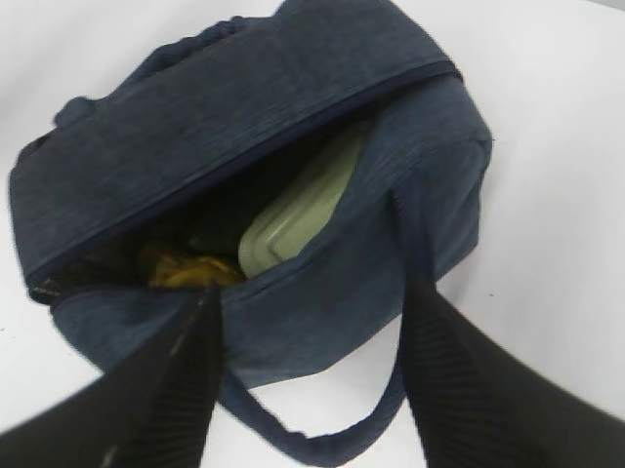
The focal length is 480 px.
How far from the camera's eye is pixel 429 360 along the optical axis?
97 millimetres

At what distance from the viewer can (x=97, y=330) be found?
8.63 inches

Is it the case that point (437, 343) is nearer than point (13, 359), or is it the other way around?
point (437, 343)

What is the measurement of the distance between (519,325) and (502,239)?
6.2cm

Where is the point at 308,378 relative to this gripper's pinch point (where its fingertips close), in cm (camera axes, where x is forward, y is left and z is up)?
(20.9, 0.3, -8.7)

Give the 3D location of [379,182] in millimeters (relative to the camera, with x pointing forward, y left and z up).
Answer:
(188, -25, 13)

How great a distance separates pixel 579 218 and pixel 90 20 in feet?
1.73

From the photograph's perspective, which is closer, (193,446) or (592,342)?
(193,446)

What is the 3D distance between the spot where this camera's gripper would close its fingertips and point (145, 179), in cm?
11.9

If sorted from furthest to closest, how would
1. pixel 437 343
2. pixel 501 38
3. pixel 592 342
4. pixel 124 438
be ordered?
pixel 501 38 > pixel 592 342 > pixel 437 343 > pixel 124 438

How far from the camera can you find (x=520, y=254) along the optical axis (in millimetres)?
342

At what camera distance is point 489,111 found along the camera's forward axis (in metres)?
0.39

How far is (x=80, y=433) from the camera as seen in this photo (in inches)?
2.46

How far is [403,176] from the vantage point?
0.19 m

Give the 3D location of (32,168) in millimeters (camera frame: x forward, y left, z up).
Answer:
(217, 127, 22)

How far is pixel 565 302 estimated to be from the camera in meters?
0.32

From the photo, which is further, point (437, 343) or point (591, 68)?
point (591, 68)

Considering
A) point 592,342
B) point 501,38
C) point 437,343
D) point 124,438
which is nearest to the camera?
point 124,438

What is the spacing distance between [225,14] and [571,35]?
33.0 cm

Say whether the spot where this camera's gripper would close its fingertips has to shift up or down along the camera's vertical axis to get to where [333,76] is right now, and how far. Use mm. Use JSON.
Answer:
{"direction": "up", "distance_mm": 84}

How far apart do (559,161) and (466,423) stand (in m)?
0.34

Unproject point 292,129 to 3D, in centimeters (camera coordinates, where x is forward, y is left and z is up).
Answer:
(19.8, 0.9, 3.6)

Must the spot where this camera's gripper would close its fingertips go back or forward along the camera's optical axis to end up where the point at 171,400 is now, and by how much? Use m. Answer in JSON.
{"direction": "back", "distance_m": 0.040}

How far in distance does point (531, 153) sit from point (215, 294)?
331mm

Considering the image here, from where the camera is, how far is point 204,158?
20.3 centimetres

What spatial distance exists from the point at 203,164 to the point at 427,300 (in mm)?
128

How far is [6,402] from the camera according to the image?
1.180 ft
